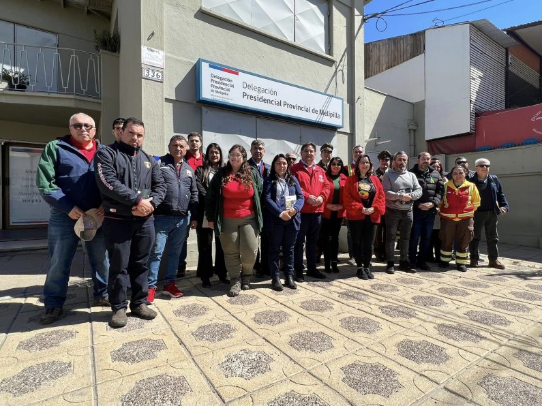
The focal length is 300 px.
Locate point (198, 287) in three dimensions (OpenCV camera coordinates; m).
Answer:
(-1.00, 1.17, 4.17)

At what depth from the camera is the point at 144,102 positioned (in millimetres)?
4800

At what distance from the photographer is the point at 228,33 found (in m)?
5.75

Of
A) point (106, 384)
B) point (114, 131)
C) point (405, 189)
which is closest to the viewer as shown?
point (106, 384)

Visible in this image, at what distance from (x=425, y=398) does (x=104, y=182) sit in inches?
117

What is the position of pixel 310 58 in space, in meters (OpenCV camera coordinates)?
(0.94, -3.41, 7.01)

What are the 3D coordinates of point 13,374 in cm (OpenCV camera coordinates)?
(-179, 119, 214)

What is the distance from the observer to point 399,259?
5.25 meters

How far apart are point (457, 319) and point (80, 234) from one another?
390 centimetres

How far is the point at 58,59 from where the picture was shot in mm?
7929

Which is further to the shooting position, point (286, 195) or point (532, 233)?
point (532, 233)

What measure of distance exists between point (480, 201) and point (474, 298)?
2.49 m

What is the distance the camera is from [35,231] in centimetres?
826

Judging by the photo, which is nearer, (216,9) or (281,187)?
(281,187)

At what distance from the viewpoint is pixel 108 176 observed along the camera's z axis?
2.76 metres

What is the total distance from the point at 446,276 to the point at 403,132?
7577mm

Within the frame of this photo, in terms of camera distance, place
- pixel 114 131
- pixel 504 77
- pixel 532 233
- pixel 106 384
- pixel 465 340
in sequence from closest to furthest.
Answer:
pixel 106 384 < pixel 465 340 < pixel 114 131 < pixel 532 233 < pixel 504 77

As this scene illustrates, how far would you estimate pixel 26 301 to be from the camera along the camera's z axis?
12.1 ft

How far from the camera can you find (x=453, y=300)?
3654mm

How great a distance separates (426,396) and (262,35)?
653 centimetres

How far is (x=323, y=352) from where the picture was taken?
2.40m

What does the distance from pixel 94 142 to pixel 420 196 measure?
4873mm
